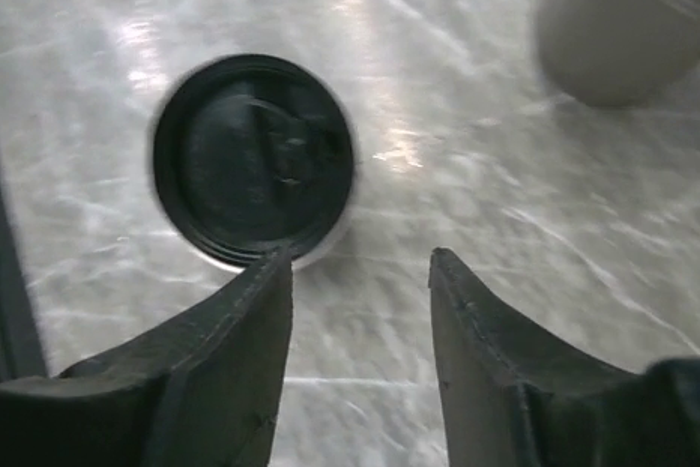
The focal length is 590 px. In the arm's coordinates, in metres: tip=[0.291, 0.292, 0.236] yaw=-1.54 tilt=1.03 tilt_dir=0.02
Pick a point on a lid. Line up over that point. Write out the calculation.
Lid: pixel (254, 158)
Going straight down, the gripper lands at: (371, 273)
Offset right in the image: about -0.051 m
Offset up in the image: about 0.050 m
Image right, in the arm's axes = (cos(yaw), sin(yaw)) = (cos(-1.54), sin(-1.54)) = (0.031, -1.000)
Image up, in the arm's axes = (-sin(yaw), cos(yaw)) = (1.000, 0.031)
Move = offset right * image right + offset up * image up = -0.051 * (0.031, -1.000) + 0.050 * (1.000, 0.031) = (0.048, 0.053) m
Target = tip + move = (0.291, 0.292) + (0.048, 0.053) = (0.339, 0.345) m
Length of the move = sqrt(0.048^2 + 0.053^2) = 0.072 m
Lined up to begin with (within 0.02 m)? 0.072 >= 0.02, so no
